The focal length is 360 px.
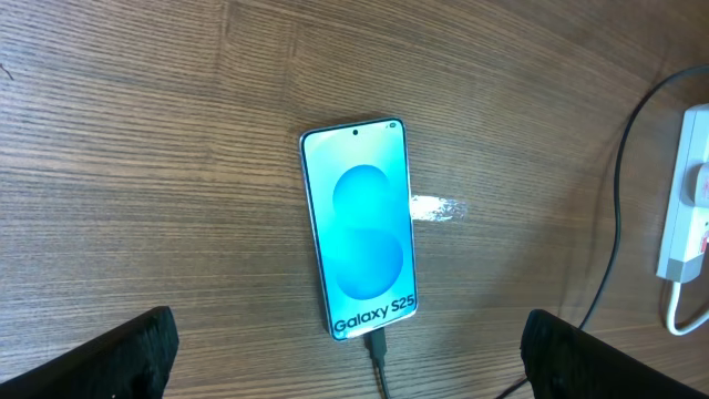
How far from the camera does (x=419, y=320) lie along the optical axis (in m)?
0.286

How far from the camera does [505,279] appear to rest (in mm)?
320

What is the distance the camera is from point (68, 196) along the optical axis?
0.171m

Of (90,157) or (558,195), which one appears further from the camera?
(558,195)

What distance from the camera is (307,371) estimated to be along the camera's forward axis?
25.2 centimetres

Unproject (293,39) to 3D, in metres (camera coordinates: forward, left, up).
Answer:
(0.200, 0.035, 0.090)

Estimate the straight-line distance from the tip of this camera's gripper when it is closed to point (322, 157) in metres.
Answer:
0.133

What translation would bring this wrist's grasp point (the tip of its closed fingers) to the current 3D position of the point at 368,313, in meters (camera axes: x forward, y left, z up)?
(0.154, -0.010, -0.044)

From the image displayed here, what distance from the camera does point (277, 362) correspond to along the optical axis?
0.240 metres

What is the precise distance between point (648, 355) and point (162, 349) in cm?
61.7

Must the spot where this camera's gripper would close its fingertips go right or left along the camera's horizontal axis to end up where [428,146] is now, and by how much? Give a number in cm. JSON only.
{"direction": "right", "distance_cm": 5.2}

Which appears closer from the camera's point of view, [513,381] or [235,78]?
[235,78]

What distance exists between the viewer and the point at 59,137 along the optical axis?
16.5 cm

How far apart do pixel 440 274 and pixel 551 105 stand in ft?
0.549

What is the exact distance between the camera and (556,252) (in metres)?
0.343

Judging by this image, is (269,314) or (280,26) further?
(269,314)

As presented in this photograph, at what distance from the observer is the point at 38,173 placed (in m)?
0.165

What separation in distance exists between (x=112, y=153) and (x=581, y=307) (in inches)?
17.31

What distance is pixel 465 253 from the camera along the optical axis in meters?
0.292

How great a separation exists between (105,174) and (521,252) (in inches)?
12.36

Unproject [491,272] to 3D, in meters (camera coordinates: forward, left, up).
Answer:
(0.309, -0.118, -0.062)

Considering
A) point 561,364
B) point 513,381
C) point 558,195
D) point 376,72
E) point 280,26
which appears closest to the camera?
point 561,364

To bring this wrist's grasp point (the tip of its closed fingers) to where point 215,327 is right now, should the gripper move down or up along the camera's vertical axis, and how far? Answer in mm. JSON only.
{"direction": "down", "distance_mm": 43}

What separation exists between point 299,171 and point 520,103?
18.5 centimetres

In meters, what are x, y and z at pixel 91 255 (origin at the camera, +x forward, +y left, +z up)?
(0.181, 0.134, -0.028)

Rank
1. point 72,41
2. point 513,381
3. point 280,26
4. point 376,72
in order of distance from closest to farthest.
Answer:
point 72,41, point 280,26, point 376,72, point 513,381

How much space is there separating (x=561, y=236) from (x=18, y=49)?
0.402 meters
